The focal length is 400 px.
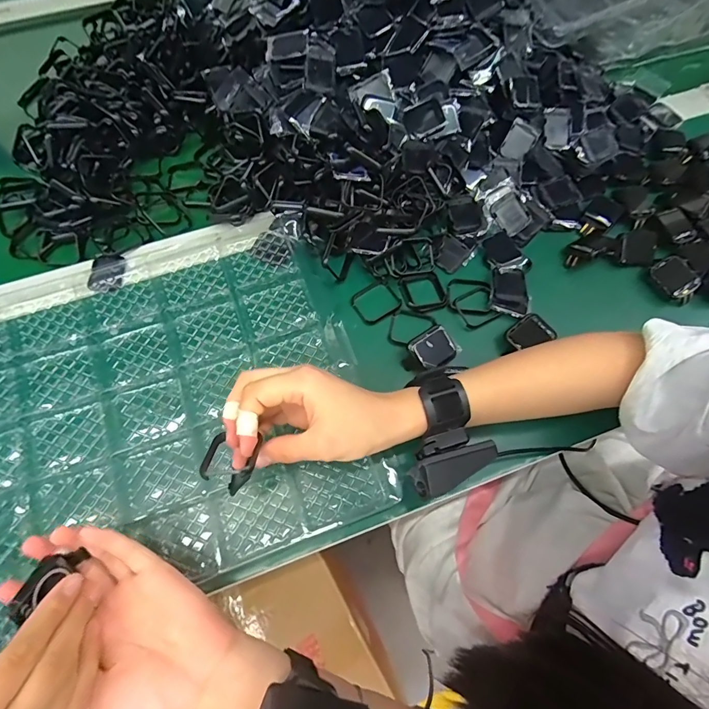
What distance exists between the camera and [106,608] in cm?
26.3

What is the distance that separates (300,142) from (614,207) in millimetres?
342

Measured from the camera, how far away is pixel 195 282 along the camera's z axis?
397 mm

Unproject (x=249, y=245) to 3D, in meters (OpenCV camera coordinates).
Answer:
(-0.110, -0.113, 0.412)

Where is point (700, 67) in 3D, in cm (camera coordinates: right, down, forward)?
(49.8, -41.2, 59.8)

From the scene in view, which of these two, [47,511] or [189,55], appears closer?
[47,511]

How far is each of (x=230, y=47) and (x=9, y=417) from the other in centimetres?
44.2

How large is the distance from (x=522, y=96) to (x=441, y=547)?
20.93 inches

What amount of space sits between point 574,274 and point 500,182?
0.12 meters

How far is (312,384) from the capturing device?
26.5 centimetres

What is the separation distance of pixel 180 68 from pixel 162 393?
0.39 meters

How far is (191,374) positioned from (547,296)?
0.36 meters

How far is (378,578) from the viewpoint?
924 millimetres

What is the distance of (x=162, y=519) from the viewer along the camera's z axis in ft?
1.06

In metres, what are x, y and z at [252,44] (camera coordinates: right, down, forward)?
(-0.114, -0.343, 0.447)

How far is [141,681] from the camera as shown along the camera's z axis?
0.781 feet

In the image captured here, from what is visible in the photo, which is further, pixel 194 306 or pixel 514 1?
pixel 514 1

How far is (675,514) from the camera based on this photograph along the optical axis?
25.1 centimetres

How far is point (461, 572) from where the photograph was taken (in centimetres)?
45.4

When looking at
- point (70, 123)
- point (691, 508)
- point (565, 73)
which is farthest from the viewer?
point (565, 73)

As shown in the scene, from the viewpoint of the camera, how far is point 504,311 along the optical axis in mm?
398

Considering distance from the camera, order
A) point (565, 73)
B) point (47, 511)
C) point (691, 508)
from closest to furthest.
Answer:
point (691, 508), point (47, 511), point (565, 73)
